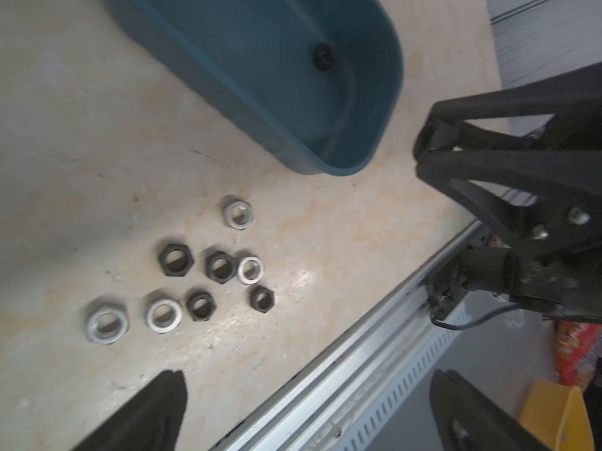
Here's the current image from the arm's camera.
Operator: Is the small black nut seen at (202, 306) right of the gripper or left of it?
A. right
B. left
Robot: B.
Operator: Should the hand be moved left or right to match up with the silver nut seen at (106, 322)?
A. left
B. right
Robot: A.
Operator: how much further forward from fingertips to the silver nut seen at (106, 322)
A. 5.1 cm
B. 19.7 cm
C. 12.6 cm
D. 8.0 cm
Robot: D.
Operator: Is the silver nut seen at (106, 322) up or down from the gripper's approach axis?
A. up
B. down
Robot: B.
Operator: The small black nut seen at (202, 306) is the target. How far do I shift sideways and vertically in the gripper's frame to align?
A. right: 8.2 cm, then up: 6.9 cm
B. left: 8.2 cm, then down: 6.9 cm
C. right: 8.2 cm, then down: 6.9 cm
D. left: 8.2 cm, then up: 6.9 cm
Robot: B.
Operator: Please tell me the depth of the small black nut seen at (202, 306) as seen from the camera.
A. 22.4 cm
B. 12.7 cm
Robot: A.
